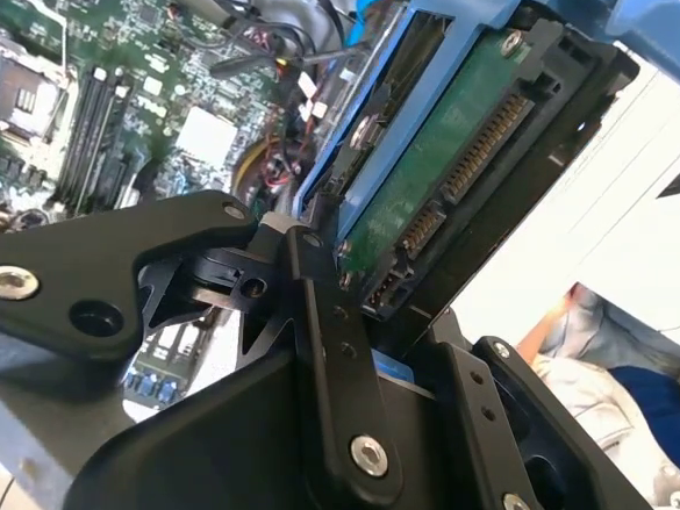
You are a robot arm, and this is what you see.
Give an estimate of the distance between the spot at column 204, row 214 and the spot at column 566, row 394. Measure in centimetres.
99.9 centimetres
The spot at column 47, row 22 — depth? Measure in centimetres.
39.2 centimetres
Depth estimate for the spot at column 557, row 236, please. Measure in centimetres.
54.8 centimetres
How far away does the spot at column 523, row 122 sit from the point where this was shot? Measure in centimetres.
9.3 centimetres
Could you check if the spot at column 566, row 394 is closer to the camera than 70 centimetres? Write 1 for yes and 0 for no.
0
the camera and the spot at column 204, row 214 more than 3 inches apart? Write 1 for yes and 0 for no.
1
